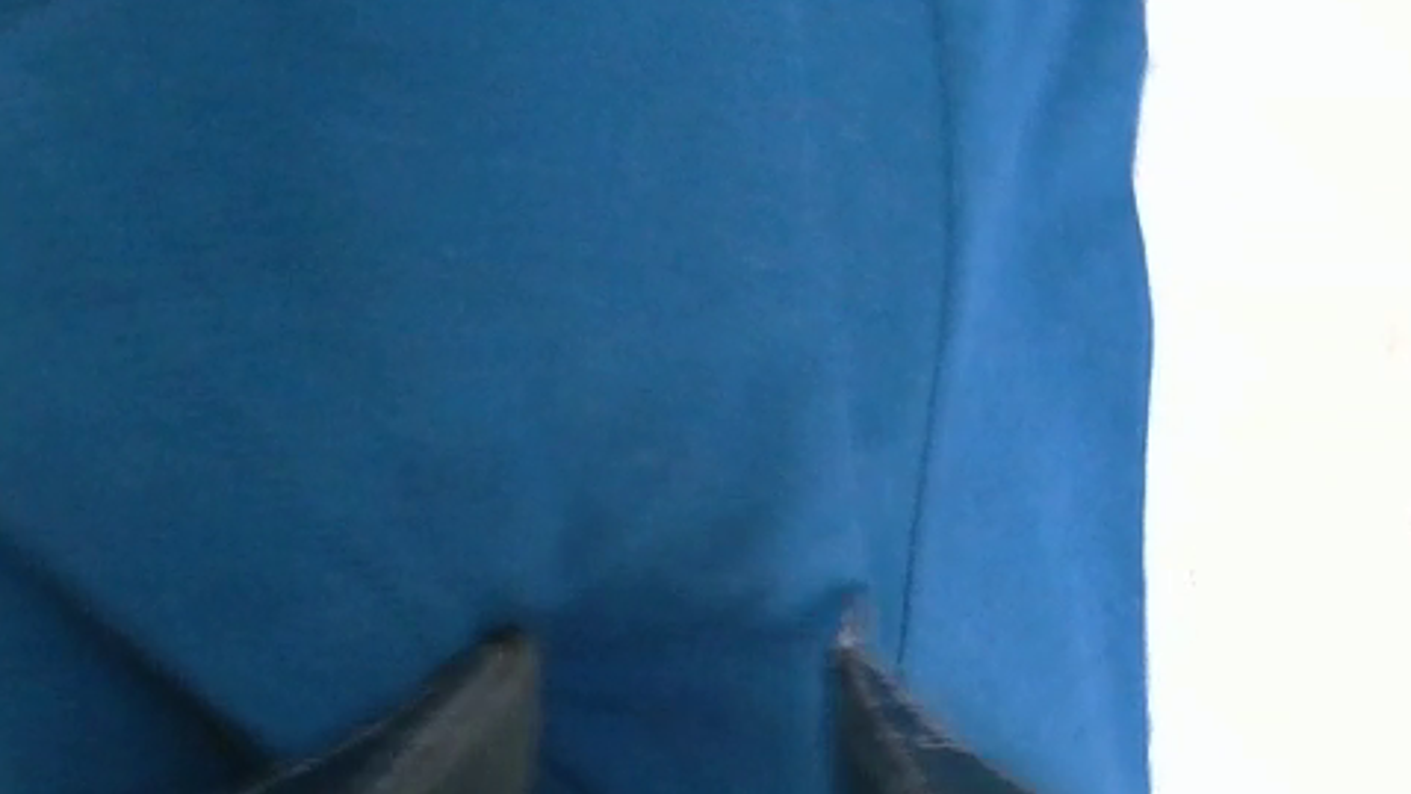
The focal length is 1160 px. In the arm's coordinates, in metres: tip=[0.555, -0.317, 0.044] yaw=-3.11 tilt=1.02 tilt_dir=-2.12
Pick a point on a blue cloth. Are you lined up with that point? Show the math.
Blue cloth: at (352, 243)
Going straight down, the gripper lands at: (630, 656)
Gap right in the picture: about -0.038 m
Gap up in the picture: about 0.050 m
Picture right, in the arm's axes = (cos(yaw), sin(yaw)) = (cos(-3.11), sin(-3.11)) = (-1.000, -0.032)
Picture up, in the arm's axes = (-sin(yaw), cos(yaw)) = (0.032, -1.000)
Move = gap right * picture right + gap up * picture up = -0.038 * (-1.000, -0.032) + 0.050 * (0.032, -1.000) = (0.040, -0.049) m
Goal = tip + move = (0.555, -0.317) + (0.040, -0.049) = (0.595, -0.366) m
Distance to move = sqrt(0.040^2 + (-0.049)^2) = 0.063 m
Lined up (within 0.02 m)? 0.063 >= 0.02, so no
